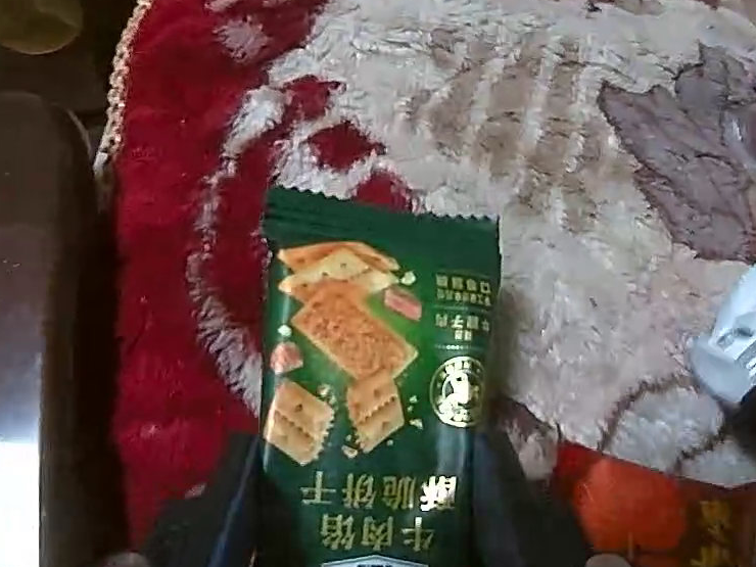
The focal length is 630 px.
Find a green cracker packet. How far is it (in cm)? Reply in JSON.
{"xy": [375, 300], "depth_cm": 12.6}
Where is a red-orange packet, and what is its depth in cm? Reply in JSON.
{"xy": [688, 531], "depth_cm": 12.5}
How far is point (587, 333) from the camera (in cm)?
17.5
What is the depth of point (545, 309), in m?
0.18
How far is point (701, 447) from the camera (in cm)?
16.4
